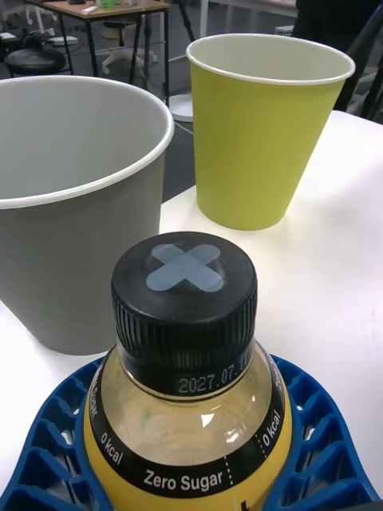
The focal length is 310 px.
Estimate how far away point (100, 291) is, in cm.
26.7
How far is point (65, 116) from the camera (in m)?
0.325
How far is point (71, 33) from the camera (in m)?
3.129
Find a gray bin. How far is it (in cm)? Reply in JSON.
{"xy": [76, 176], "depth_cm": 36.8}
